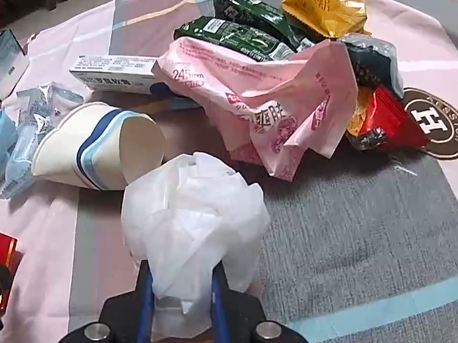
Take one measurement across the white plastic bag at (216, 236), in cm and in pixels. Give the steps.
Real span ≈ 5.6 cm
Edge pixels: (140, 260), (269, 221)
Apparent span = sqrt((269 - 140)^2 + (260 - 221)^2) = 135 px
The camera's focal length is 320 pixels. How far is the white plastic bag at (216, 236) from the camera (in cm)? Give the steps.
Distance = focal length * real span / apparent span = 320 * 5.6 / 135 = 13.3 cm
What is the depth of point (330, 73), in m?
0.17
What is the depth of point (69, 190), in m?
0.25
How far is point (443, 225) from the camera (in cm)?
16.3
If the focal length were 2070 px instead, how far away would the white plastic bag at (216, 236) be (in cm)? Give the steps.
Distance = focal length * real span / apparent span = 2070 * 5.6 / 135 = 85.9 cm
